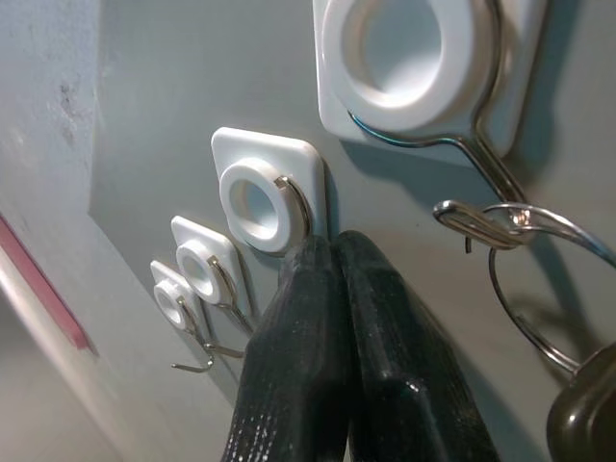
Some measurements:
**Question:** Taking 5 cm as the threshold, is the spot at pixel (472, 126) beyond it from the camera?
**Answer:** Yes.

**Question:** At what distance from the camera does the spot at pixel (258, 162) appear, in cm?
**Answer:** 11.2 cm.

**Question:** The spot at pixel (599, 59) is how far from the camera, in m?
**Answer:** 0.059 m.

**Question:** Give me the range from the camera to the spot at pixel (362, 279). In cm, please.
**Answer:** 7.5 cm.

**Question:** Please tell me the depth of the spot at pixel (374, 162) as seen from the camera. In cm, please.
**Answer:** 9.1 cm.

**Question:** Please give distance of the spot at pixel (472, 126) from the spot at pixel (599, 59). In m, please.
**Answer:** 0.020 m.

